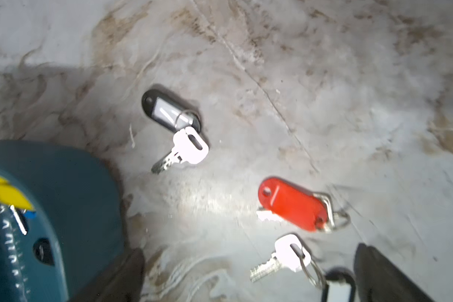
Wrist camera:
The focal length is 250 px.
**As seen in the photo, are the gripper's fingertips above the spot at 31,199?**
no

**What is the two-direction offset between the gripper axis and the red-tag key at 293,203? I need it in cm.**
2.8 right, then 3.7 down

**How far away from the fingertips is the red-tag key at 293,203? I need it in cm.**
8.0

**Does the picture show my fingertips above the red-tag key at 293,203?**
no

